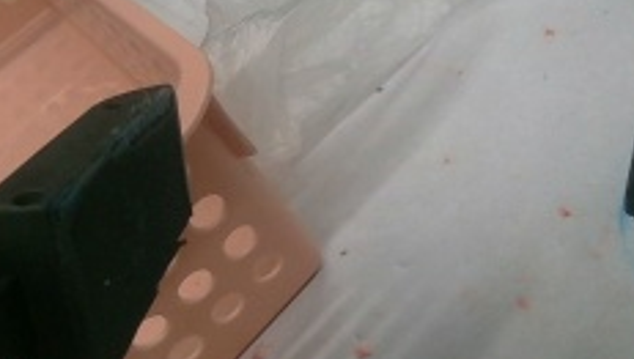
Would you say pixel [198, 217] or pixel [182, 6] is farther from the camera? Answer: pixel [182, 6]
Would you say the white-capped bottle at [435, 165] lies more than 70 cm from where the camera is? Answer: not in the image
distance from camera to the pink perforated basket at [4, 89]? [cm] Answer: 32.7
